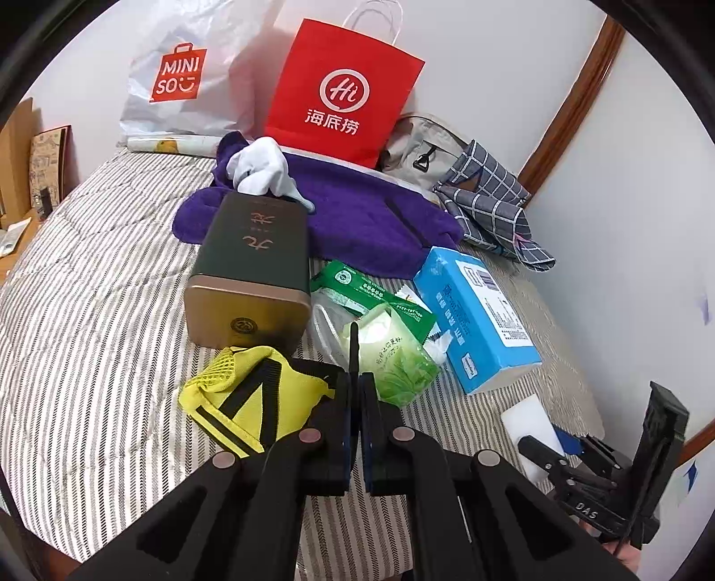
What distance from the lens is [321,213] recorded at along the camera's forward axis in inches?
13.77

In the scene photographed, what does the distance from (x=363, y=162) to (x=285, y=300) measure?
435 mm

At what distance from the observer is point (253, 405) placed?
0.15 meters

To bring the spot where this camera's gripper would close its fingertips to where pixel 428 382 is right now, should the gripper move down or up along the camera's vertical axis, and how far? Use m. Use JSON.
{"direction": "down", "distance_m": 0.022}

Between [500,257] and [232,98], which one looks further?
[500,257]

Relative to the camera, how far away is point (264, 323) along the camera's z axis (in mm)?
169

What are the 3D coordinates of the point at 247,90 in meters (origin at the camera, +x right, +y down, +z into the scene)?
(-0.179, -0.373, 0.328)

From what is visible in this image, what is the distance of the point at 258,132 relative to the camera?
434mm

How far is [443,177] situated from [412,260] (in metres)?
0.32

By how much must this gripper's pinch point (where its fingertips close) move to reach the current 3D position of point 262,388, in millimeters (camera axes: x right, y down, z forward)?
(-56, 13, 28)

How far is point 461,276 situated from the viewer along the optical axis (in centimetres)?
27.2

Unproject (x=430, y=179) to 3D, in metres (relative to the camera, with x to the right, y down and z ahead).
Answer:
(0.161, -0.273, 0.510)

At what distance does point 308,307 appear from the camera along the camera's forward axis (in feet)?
0.55

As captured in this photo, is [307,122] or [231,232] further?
[307,122]

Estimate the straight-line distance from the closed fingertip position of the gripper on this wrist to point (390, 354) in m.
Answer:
0.08

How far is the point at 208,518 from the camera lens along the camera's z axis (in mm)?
41

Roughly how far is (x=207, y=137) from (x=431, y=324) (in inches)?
17.05

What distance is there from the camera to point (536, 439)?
180 mm

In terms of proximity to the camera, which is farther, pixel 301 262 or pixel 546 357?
pixel 546 357

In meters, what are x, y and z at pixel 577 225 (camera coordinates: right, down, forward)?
(0.604, -0.231, 0.530)

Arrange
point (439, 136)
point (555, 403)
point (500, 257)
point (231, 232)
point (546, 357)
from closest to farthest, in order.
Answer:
point (231, 232)
point (555, 403)
point (546, 357)
point (439, 136)
point (500, 257)

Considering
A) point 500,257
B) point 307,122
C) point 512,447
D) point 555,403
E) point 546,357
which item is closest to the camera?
point 512,447

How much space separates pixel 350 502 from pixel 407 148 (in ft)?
1.91

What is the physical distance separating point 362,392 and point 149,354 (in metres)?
0.16

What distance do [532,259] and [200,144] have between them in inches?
25.63

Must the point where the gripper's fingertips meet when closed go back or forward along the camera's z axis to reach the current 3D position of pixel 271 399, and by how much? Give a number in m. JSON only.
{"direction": "forward", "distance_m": 0.026}

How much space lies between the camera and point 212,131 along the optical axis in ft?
1.10
